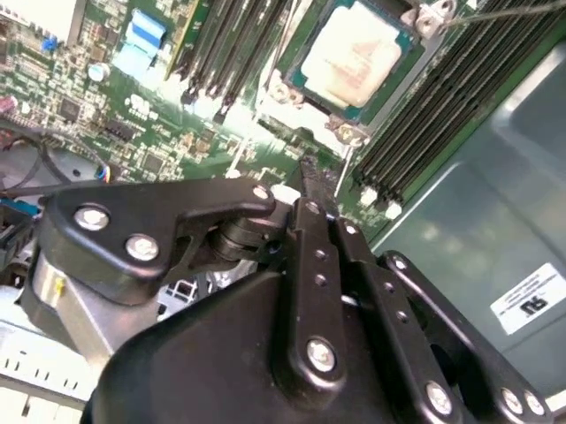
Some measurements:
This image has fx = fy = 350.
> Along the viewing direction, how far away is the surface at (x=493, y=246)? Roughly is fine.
Approximately 7 inches.
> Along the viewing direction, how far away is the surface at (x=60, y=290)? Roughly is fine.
Approximately 3 inches.
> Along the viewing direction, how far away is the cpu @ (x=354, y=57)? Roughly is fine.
Approximately 7 inches.
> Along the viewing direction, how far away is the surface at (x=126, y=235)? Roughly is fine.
Approximately 3 inches.
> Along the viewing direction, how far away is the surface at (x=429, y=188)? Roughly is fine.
Approximately 9 inches.
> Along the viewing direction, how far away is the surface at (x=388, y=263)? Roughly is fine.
Approximately 5 inches.
